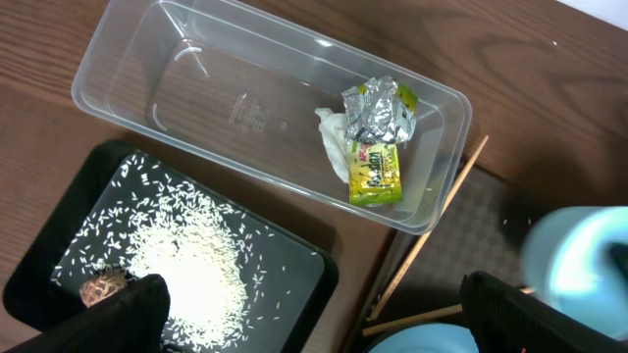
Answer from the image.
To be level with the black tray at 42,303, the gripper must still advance 15.5 cm.
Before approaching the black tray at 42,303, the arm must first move 27.2 cm left and 17.9 cm down.
